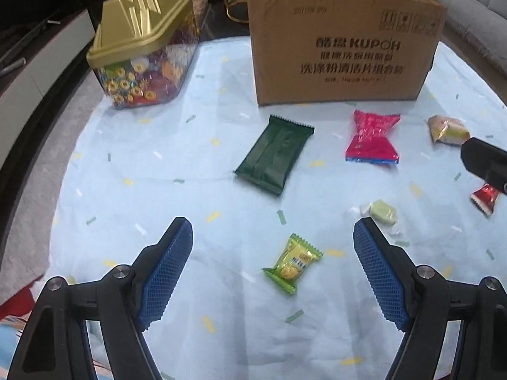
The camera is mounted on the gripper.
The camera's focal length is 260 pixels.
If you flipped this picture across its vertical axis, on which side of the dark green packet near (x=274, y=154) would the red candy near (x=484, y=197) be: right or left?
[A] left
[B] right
A
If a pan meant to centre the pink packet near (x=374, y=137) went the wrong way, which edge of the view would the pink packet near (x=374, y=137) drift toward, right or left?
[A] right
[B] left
A
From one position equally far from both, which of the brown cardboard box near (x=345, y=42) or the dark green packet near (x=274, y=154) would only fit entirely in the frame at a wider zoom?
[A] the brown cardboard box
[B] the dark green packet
A
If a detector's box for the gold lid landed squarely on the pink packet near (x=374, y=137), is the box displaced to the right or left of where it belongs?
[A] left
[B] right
B
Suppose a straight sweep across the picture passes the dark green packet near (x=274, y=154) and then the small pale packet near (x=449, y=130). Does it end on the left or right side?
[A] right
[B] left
A
